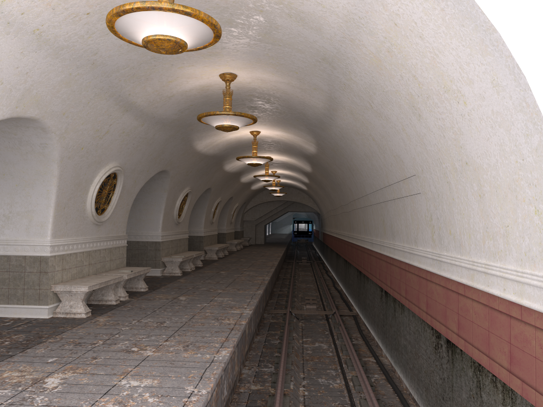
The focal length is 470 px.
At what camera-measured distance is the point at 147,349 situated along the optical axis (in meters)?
5.66

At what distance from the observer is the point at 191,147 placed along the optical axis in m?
12.1

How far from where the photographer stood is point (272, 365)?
27.7 feet

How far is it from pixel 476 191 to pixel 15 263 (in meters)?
6.82

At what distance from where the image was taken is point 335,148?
414 inches

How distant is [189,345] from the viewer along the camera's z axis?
589cm

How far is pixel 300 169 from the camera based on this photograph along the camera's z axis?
1910cm

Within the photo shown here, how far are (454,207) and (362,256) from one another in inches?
293

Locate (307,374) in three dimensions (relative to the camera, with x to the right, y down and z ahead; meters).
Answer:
(0.65, 3.05, 8.35)

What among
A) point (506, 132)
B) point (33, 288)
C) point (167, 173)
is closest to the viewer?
point (506, 132)

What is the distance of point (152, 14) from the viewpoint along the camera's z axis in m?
3.82

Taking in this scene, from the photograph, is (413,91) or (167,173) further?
(167,173)

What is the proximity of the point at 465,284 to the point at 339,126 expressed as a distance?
4.54 metres

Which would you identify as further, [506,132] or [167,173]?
[167,173]

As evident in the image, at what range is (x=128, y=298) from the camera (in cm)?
942

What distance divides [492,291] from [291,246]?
49.0 m

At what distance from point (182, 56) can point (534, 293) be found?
551 cm

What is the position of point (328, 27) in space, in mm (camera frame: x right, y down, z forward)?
(600, -1857, 4953)

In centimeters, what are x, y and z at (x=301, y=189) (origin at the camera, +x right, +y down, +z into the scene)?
(192, -88, 2961)

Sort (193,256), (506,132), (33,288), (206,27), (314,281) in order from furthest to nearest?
(314,281) > (193,256) > (33,288) > (206,27) > (506,132)

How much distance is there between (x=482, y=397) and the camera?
14.6ft

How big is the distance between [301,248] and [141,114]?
42.3m

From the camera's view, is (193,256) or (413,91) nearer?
(413,91)
